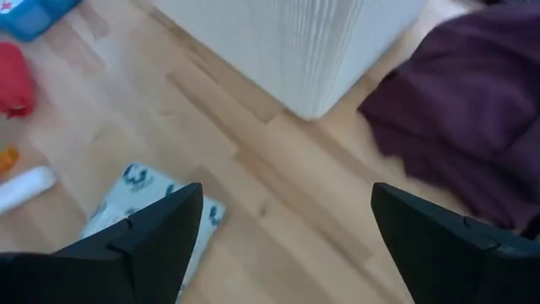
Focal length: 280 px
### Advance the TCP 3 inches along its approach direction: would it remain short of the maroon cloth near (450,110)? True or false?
True.

